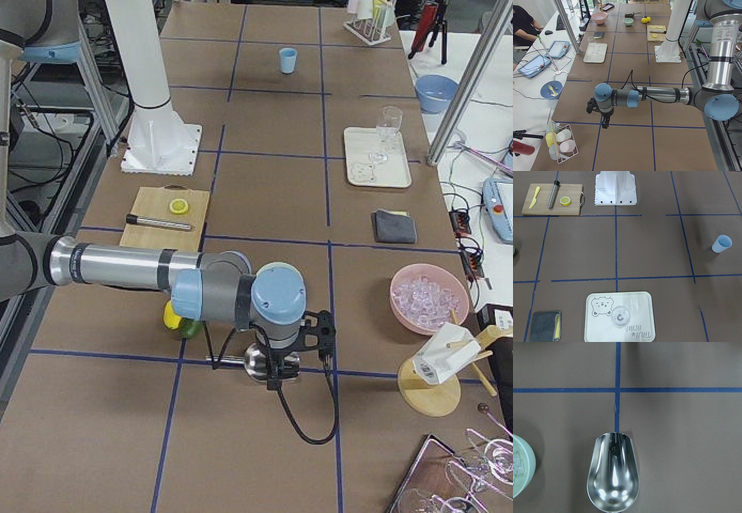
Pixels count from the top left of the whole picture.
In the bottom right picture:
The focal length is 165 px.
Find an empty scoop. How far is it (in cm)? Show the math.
Position in the image: (612, 474)
Opposite edges: (589, 472), (637, 472)
Span in pixels = 637 - 589 = 48 px
Real span ≈ 9.5 cm
Distance = focal length * real span / span in pixels = 165 * 9.5 / 48 = 32.7 cm
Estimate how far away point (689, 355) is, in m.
0.340
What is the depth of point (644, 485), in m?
0.344
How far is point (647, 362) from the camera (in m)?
0.345
